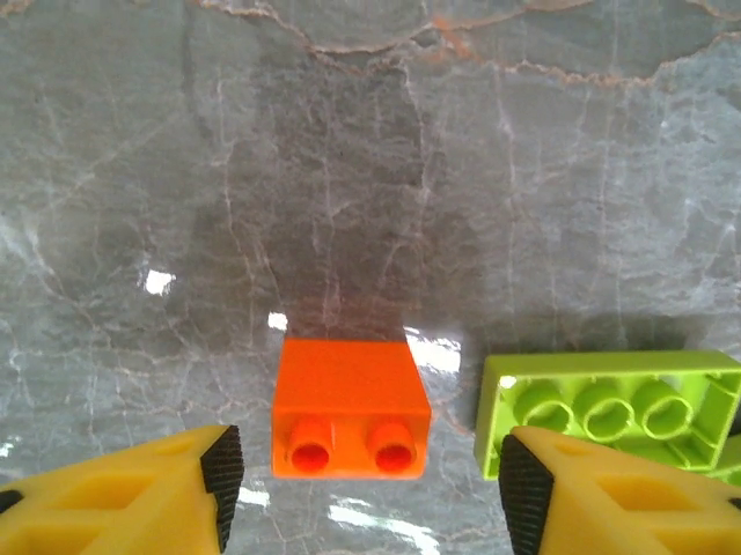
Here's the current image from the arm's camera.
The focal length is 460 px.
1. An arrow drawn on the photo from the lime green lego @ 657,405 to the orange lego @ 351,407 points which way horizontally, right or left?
left
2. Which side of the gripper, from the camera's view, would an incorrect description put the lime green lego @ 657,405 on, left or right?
left
